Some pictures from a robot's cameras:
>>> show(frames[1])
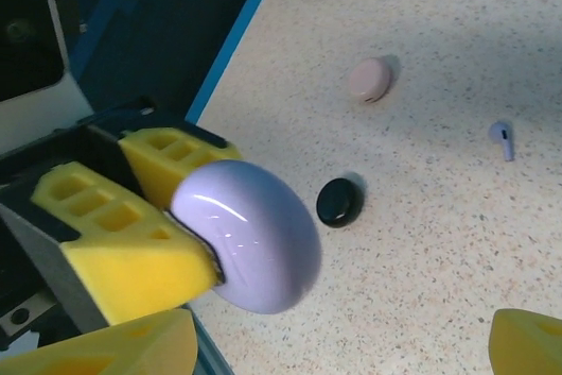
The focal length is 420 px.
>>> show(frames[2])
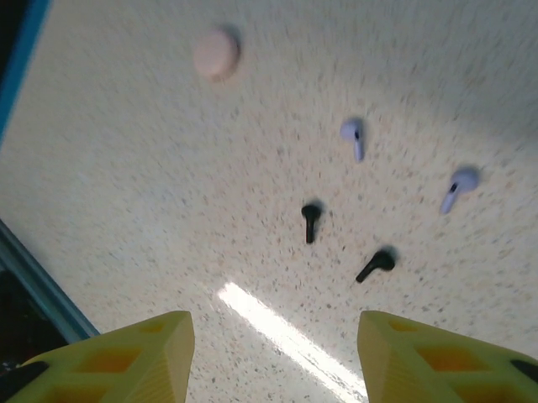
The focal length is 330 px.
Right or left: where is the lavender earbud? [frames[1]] right
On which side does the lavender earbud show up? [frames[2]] right
